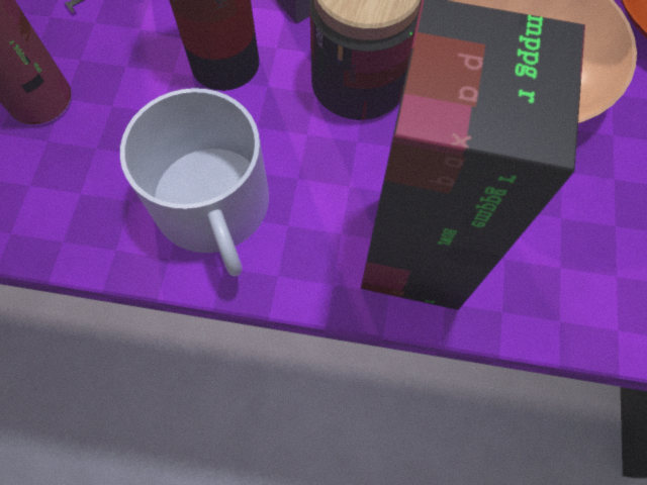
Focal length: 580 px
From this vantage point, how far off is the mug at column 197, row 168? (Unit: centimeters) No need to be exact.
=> 46 cm
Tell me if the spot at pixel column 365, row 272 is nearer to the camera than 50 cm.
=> Yes
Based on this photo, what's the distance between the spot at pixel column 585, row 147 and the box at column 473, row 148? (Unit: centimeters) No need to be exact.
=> 29 cm
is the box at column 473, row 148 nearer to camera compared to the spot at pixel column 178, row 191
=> Yes
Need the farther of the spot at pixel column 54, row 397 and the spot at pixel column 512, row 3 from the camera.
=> The spot at pixel column 54, row 397
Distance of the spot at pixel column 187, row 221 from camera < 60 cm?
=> Yes
